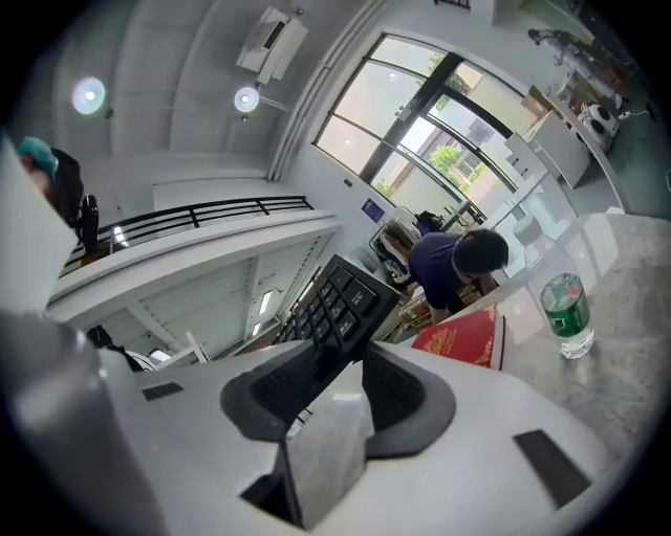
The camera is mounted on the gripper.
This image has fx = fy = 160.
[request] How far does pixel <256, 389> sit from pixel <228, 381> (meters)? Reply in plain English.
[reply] The distance of pixel <228, 381> from pixel <256, 389> is about 0.013 m.
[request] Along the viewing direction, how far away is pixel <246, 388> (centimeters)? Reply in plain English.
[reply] The z-distance from the camera to pixel <246, 388> is 5.1 cm.
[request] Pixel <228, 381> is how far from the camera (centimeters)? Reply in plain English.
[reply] Measured from the camera, pixel <228, 381> is 4.8 cm away.
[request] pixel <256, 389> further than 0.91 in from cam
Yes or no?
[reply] Yes.
